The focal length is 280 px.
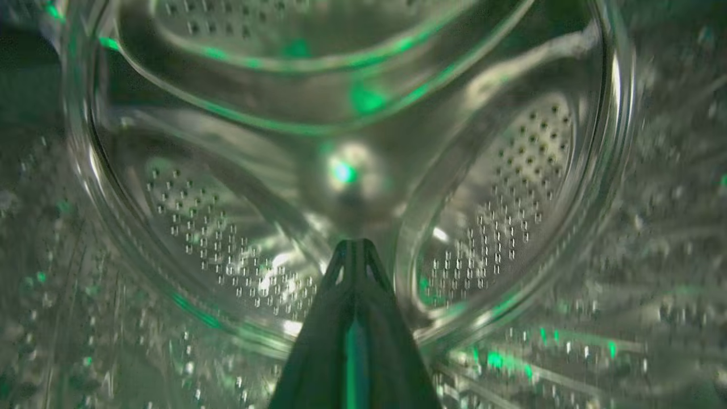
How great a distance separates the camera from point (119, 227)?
0.912 ft

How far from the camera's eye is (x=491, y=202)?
301 mm

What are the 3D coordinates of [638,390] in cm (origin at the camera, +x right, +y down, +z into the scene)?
(21.5, 14.8, 19.9)

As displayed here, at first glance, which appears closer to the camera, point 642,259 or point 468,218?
point 642,259

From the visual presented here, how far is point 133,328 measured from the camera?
0.933 ft

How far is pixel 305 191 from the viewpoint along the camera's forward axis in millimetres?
291

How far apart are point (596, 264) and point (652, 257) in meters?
0.05

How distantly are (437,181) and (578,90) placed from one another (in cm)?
15.0

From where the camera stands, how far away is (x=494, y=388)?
0.970 feet

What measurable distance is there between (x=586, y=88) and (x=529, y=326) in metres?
0.25

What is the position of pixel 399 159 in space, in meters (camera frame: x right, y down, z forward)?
(0.038, -0.037, 0.273)

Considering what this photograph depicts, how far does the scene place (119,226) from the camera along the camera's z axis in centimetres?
27.8

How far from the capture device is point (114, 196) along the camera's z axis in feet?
0.88

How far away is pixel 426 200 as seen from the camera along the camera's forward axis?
28.5cm

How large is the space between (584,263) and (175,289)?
450mm

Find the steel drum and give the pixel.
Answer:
(511, 188)

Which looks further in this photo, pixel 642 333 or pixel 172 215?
pixel 172 215
